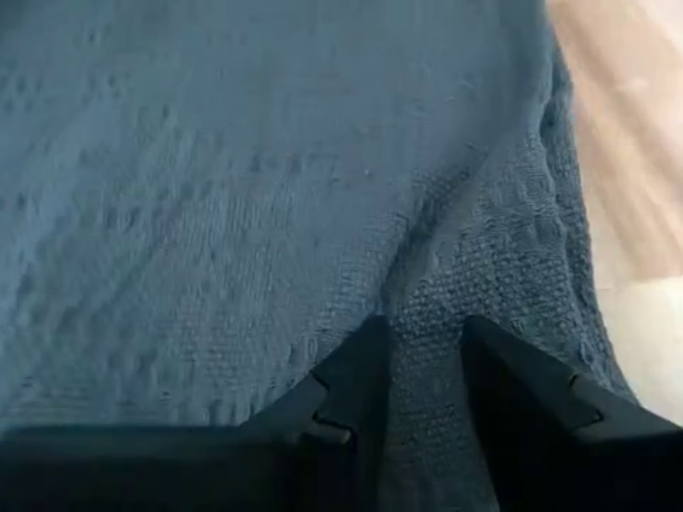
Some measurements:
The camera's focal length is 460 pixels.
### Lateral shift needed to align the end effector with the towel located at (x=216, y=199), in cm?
5.7cm left.

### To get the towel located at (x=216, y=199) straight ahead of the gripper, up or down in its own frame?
Up.

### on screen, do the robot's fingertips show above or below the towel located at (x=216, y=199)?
Below.

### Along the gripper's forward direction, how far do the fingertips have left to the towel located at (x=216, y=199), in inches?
About 1.0in.

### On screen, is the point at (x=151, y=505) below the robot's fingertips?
Yes.

